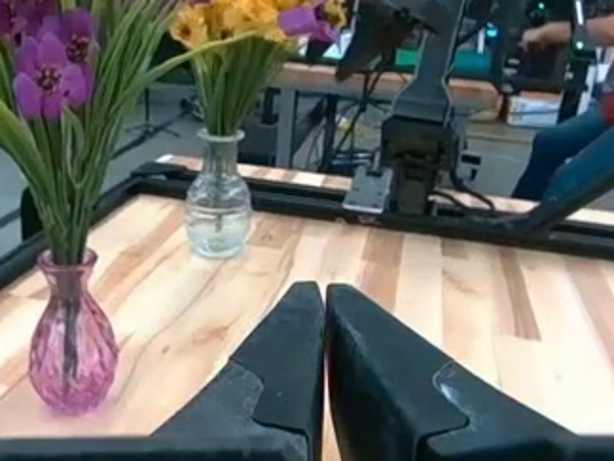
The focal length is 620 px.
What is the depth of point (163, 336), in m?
0.52
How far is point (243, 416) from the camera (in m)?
0.06
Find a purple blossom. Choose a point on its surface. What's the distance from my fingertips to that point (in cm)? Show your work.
Where the fingertips would meet: pixel (322, 314), depth ≈ 11.0 cm
Purple blossom: pixel (52, 78), depth ≈ 23.8 cm
Ahead = object depth - fingertip depth = 23.8 - 11.0 = 12.8 cm
Right of the fingertips ≈ -9.3 cm
Down from the fingertips ≈ -6.9 cm
Total distance = √(ahead² + right² + down²) = √(12.8² + (-9.3)² + (-6.9)²) = 17.3 cm
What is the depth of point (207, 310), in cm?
56.5
